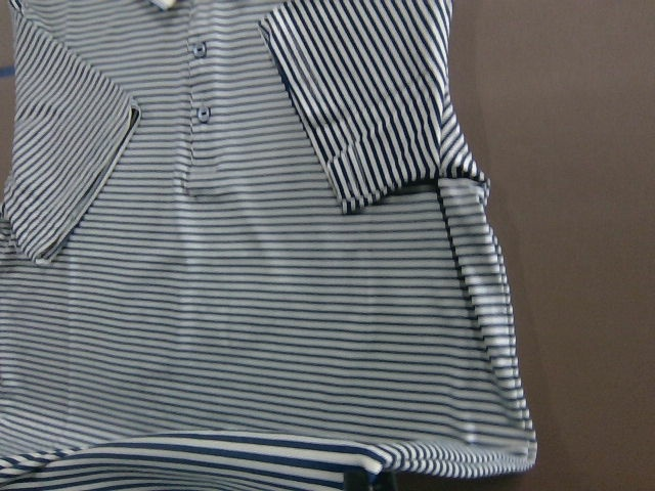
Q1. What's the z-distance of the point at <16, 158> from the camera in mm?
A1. 441 millimeters

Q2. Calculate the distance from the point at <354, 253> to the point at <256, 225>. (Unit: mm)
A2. 82 millimeters

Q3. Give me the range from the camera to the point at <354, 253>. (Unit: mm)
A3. 339 millimeters

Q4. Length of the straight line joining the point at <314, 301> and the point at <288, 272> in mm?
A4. 30 millimeters

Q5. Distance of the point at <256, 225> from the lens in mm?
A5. 365 millimeters

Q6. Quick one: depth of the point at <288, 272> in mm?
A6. 355 millimeters

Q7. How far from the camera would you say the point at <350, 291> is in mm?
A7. 337 millimeters

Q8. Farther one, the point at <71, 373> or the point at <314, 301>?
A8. the point at <71, 373>

